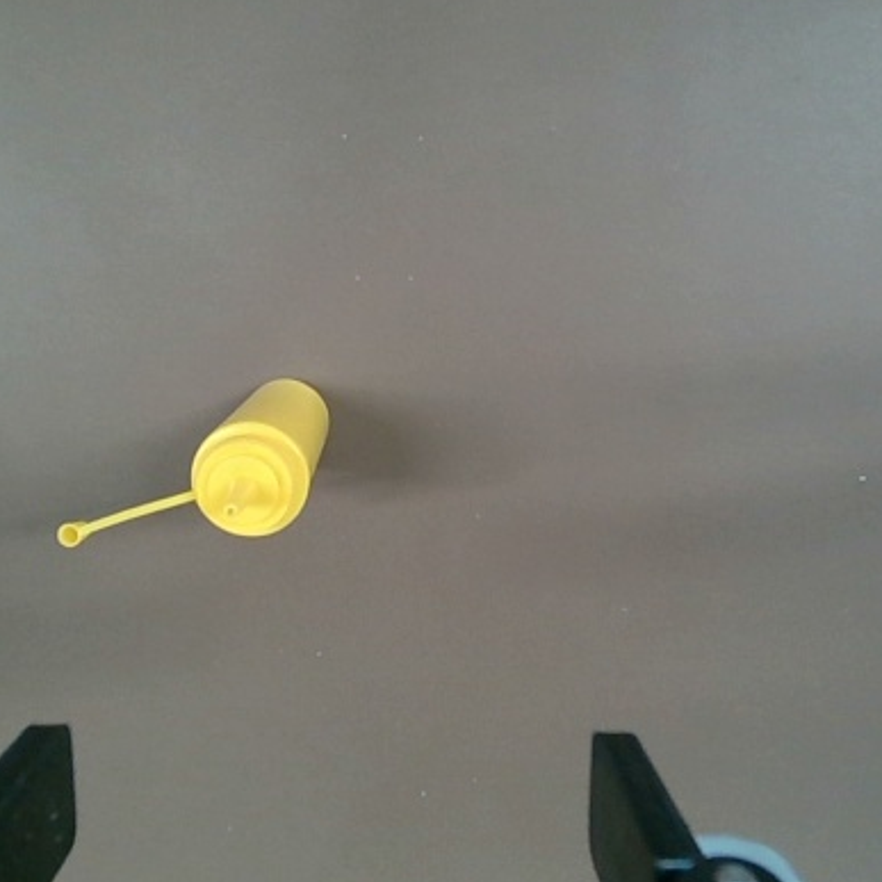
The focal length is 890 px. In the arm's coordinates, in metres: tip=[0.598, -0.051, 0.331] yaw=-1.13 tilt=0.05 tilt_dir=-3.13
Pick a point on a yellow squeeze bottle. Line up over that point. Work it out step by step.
Yellow squeeze bottle: at (251, 470)
Spot straight below the gripper: (383, 443)
Gap right in the picture ≈ -0.047 m
Gap up in the picture ≈ 0.015 m (measured in the arm's xy plane; from this camera angle, the point appears below the landing spot)
Picture right, in the arm's axes = (cos(yaw), sin(yaw)) = (cos(-1.13), sin(-1.13)) = (0.427, -0.904)
Picture up, in the arm's axes = (-sin(yaw), cos(yaw)) = (0.904, 0.427)
Move = gap right × picture right + gap up × picture up = -0.047 × (0.427, -0.904) + 0.015 × (0.904, 0.427) = (-0.007, 0.049) m
Target = tip + move = (0.598, -0.051) + (-0.007, 0.049) = (0.591, -0.002) m
Distance to move = √((-0.007)² + 0.049²) = 0.049 m
Lined up to begin with (within 0.02 m)? 0.049 ≥ 0.02, so no
